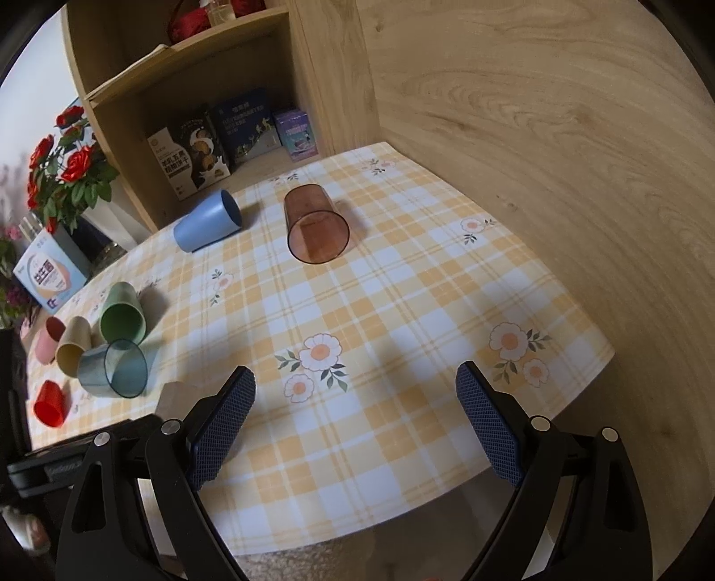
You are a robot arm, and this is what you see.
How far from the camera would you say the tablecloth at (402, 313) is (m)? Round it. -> Estimated at 0.26 metres.
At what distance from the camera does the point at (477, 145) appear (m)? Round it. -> I'd estimate 0.29 metres.
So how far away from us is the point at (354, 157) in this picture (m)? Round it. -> Its depth is about 0.50 metres.
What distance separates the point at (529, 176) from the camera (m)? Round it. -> Approximately 0.23 metres.
